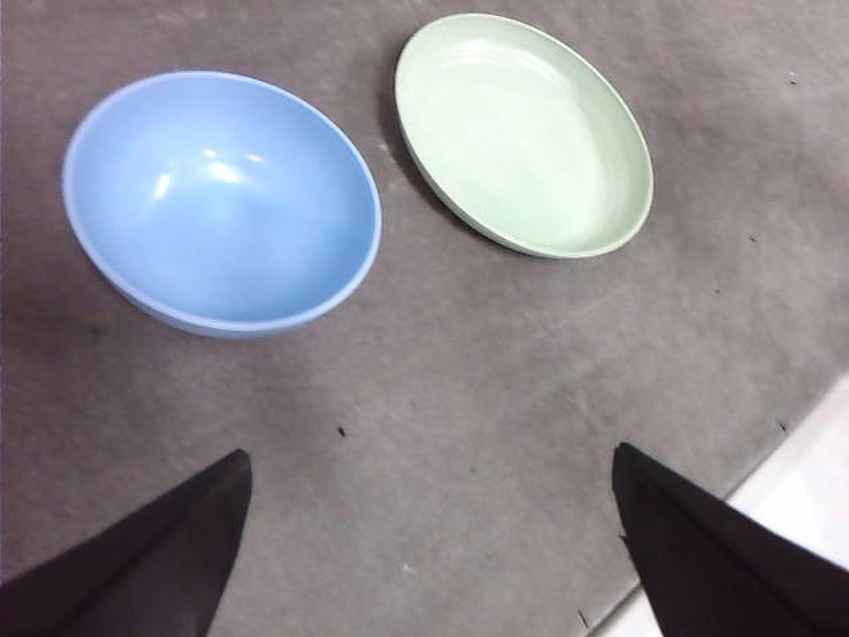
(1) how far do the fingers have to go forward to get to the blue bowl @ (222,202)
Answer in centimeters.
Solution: 21.6
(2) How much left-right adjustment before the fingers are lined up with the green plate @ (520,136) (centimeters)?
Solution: 6.2 right
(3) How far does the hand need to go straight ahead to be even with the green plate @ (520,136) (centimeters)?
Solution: 35.6
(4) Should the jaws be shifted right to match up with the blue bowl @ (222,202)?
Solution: no
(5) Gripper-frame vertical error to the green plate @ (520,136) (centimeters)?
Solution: 4.2 up
